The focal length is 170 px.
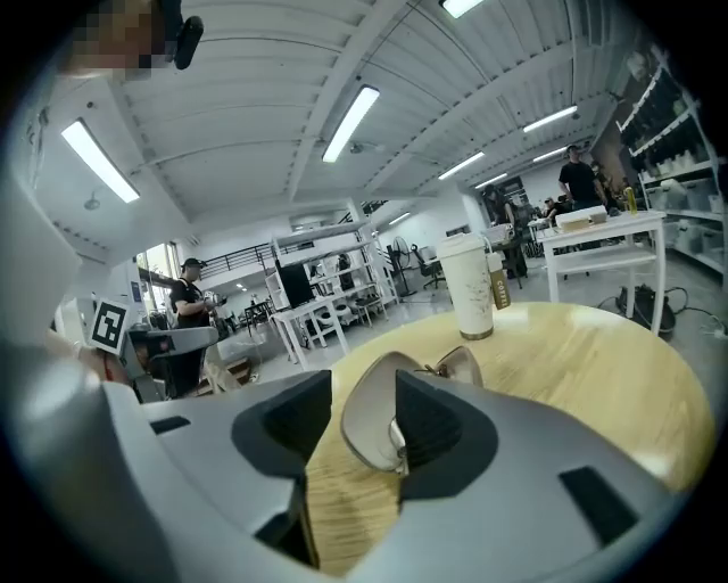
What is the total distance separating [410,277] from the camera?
434.8 centimetres

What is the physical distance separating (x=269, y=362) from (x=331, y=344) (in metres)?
1.065

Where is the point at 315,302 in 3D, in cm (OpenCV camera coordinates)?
(-49.8, 15.0, 178.5)

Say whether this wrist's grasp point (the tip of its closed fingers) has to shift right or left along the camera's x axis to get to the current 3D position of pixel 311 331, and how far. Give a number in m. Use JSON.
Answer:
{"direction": "left", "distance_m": 0.855}

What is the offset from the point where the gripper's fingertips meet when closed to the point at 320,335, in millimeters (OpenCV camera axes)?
(-624, 648, 2363)

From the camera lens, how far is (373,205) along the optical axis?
4.723 metres

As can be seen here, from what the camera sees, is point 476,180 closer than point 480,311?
No

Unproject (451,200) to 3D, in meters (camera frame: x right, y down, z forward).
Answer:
(2.468, -2.437, 4.195)

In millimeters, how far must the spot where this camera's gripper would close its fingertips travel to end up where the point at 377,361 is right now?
138

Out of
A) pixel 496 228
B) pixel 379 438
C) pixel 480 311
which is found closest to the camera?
pixel 379 438

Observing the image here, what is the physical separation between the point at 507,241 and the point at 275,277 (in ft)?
10.282

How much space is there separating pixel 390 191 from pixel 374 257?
1.985m

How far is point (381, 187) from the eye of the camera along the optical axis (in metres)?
4.047

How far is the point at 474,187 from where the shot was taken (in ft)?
13.892

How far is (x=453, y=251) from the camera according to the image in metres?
0.262

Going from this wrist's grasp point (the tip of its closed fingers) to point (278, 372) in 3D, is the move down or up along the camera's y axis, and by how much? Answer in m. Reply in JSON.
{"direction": "down", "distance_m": 1.071}

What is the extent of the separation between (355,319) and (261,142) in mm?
3116

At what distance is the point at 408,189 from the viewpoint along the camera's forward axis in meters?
4.457

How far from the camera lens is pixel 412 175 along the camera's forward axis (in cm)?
380.9

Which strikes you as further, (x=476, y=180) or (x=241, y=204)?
(x=476, y=180)

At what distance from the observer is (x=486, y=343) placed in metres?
0.261

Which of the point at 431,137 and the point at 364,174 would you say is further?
the point at 364,174

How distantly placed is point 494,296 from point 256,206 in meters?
3.638

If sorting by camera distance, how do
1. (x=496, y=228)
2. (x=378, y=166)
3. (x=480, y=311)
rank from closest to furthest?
(x=480, y=311) < (x=496, y=228) < (x=378, y=166)

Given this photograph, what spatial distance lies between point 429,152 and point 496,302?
13.307 ft

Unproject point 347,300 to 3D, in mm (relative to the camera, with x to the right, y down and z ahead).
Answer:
(-286, 224, 3238)

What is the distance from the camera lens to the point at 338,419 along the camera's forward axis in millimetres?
209
